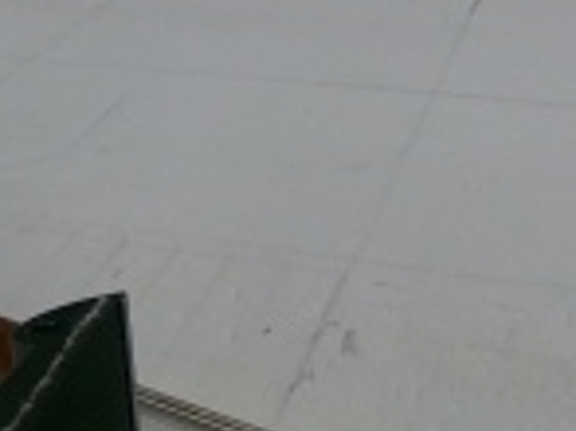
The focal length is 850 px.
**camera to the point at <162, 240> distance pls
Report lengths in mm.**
292

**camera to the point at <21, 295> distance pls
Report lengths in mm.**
273

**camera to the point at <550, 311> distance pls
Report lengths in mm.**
245

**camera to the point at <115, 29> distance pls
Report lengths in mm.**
462

